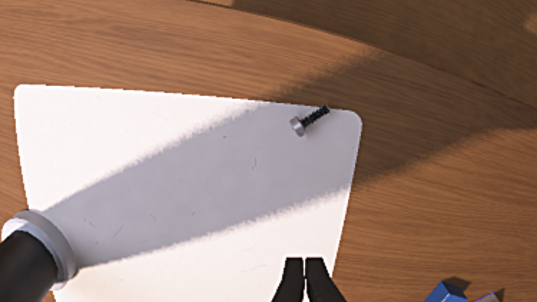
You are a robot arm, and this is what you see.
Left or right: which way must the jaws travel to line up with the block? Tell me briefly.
Going by the photo, right.
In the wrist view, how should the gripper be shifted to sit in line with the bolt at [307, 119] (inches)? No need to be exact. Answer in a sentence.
You'd go 0 inches to the right and 2 inches up.
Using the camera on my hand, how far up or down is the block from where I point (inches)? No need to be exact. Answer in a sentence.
That's 5 inches down, gripper frame.
